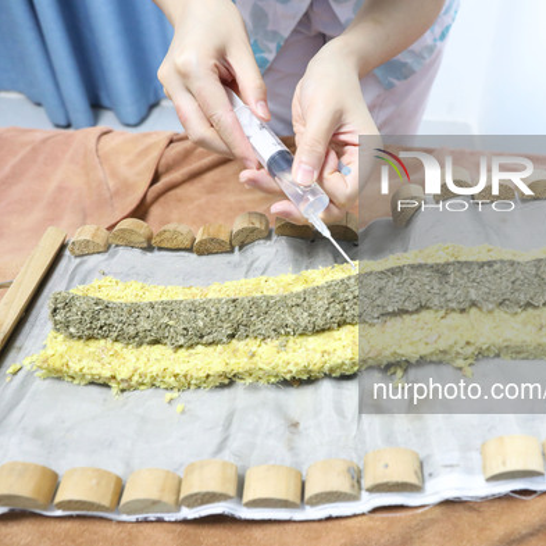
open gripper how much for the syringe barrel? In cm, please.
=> 1.9 centimeters.
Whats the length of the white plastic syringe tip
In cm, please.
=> 4.4 centimeters.
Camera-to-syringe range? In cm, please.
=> 45.1 centimeters.
